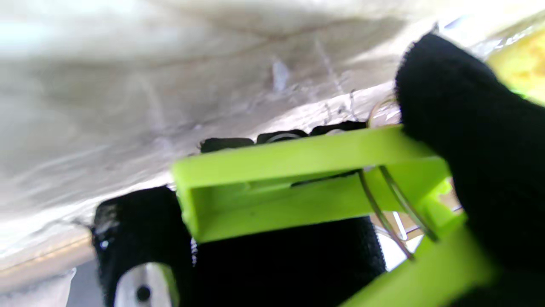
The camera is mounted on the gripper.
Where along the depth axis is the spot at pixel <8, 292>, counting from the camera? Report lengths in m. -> 0.336 m.
